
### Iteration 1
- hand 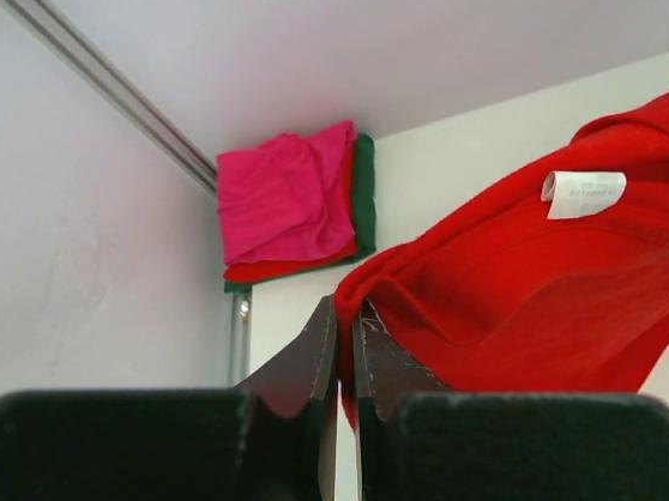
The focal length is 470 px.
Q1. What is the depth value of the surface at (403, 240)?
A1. Roughly 638mm.


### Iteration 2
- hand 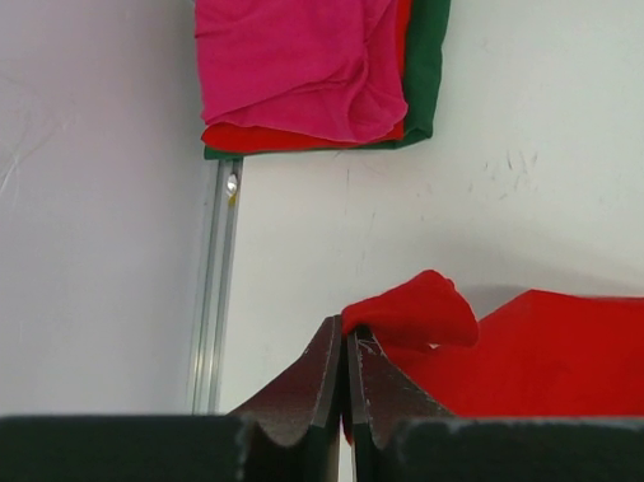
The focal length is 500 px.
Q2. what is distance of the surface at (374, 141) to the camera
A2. 420mm, roughly.

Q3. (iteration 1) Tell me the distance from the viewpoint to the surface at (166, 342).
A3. Its depth is about 610mm.

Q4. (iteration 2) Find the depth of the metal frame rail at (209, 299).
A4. The depth is 540mm.


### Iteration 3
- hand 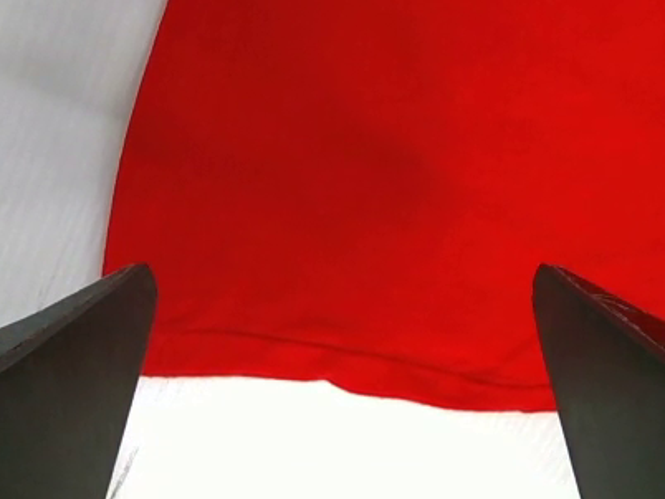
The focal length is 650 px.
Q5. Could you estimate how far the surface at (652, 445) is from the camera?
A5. It's about 92mm away.


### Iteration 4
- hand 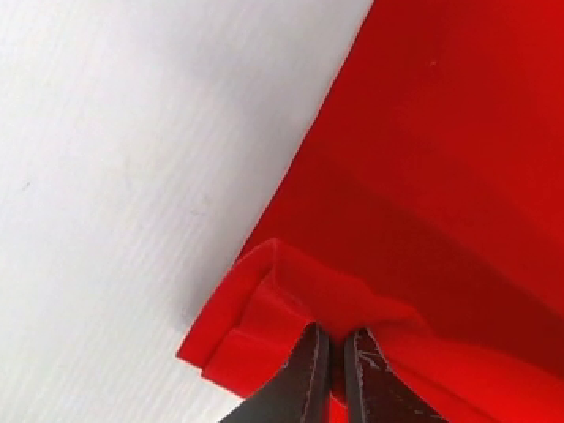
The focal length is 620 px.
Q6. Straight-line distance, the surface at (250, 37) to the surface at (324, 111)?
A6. About 34mm apart.

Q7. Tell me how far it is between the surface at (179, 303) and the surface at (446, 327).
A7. The distance is about 101mm.

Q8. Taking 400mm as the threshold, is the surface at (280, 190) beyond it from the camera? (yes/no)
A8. No.


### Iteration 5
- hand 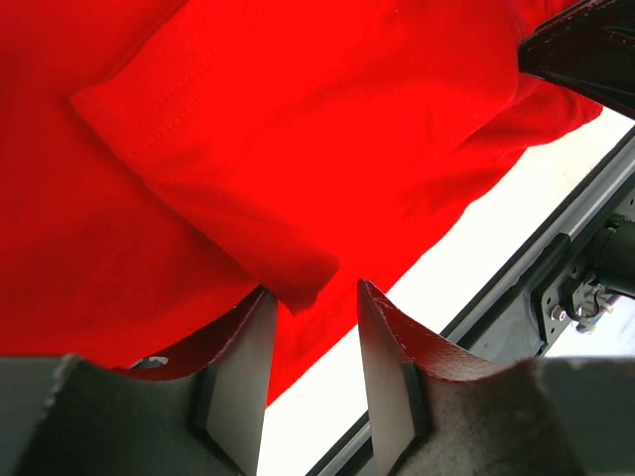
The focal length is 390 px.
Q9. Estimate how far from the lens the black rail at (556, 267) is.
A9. It's about 320mm away.

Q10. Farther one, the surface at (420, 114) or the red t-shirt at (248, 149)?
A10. The surface at (420, 114) is further.

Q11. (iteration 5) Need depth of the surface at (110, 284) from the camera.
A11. Its depth is about 129mm.

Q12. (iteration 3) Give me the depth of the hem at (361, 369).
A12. I'd estimate 211mm.

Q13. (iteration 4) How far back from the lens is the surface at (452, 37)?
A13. 197mm or so.

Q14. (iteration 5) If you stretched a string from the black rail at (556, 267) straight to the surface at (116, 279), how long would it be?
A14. About 325mm, straight-line.

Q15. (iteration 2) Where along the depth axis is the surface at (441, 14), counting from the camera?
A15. 442mm from the camera.

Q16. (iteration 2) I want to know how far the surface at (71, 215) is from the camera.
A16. 425mm, roughly.

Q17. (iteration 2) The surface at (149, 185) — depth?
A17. The surface at (149, 185) sits about 508mm away.

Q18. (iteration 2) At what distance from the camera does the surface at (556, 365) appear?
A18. Somewhere near 350mm.

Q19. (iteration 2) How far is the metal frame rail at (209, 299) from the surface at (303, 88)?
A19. approx 246mm

